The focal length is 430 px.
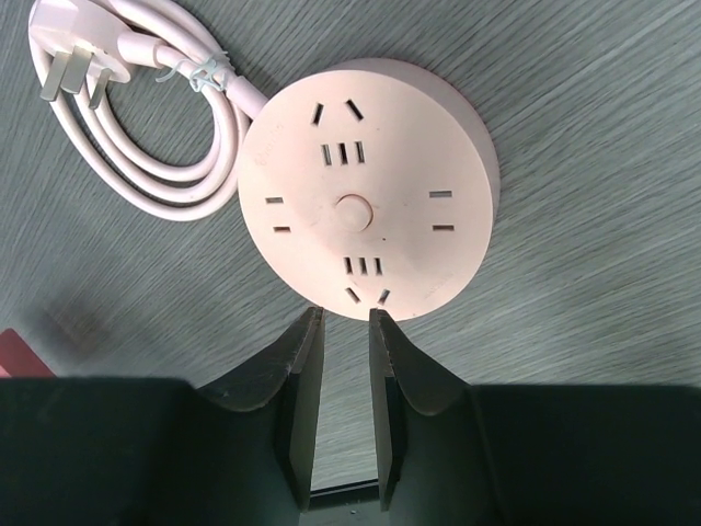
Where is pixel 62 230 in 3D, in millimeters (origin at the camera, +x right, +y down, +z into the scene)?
(-188, -21, 277)

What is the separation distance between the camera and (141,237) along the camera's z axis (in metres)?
0.254

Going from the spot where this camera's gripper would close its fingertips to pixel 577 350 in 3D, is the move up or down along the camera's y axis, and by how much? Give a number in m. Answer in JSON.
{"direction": "down", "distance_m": 0.021}

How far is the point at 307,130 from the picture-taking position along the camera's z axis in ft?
0.499

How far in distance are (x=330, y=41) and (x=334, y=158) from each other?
1.85 inches

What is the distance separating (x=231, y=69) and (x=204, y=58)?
11mm

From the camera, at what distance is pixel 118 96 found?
208 millimetres

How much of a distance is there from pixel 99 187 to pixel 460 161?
21.0cm

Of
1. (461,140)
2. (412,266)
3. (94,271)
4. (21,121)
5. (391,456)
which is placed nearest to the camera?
(391,456)

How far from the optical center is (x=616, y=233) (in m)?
0.160

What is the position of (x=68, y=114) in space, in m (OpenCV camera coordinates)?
(-0.147, -0.077, 0.220)

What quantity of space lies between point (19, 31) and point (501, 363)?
0.287 meters

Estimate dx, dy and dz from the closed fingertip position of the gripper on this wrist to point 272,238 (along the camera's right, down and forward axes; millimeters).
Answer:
(-31, -28, 32)

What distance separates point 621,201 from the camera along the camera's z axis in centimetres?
15.4

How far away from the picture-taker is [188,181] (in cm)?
21.4

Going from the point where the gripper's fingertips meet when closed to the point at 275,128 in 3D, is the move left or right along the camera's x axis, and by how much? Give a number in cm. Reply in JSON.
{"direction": "left", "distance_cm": 2.5}

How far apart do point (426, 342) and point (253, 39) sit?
15.9 cm

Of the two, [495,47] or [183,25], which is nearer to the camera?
[495,47]

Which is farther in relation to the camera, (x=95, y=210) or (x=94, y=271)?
(x=94, y=271)

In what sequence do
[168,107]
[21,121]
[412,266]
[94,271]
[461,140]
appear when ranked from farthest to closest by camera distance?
[94,271], [21,121], [168,107], [412,266], [461,140]

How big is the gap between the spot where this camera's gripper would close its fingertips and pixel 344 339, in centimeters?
9.2

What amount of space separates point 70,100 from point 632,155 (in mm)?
256

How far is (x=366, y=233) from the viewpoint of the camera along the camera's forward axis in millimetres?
164

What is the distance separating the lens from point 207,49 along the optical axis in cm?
16.9

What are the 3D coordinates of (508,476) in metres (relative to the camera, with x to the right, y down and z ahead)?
(0.011, 0.015, 0.030)

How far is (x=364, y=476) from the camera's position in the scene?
11.79 inches

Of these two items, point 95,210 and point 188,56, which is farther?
point 95,210
